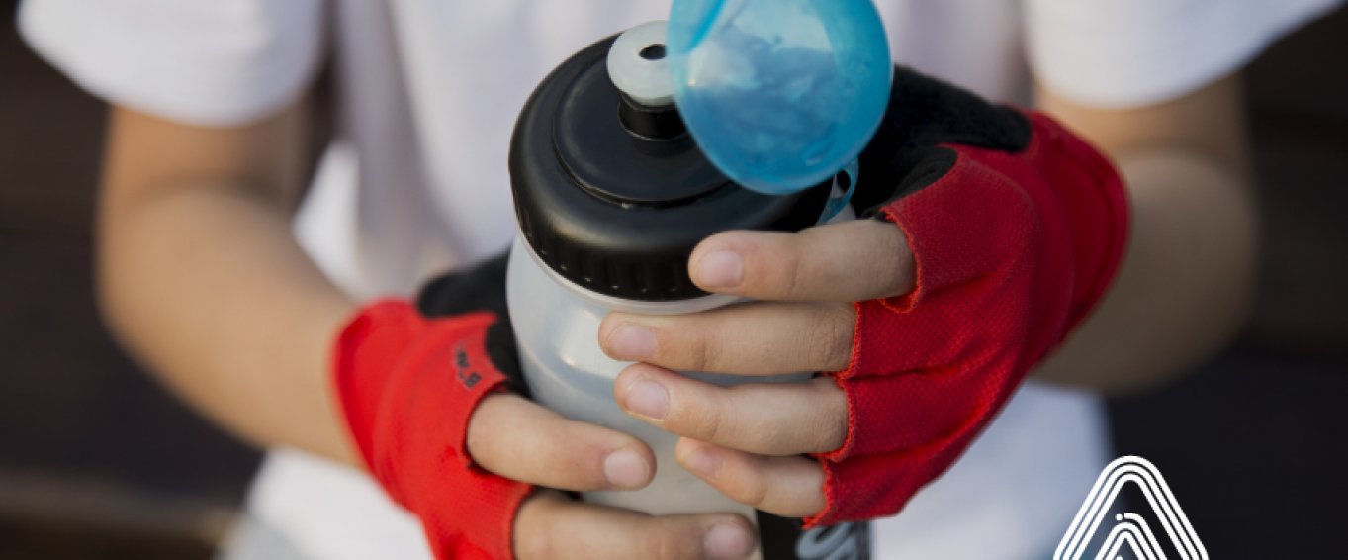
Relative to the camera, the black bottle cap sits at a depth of 36.6 centimetres.
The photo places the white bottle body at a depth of 39.6 centimetres.
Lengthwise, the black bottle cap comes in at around 5.8 centimetres.
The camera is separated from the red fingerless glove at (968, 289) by 41.7 centimetres.
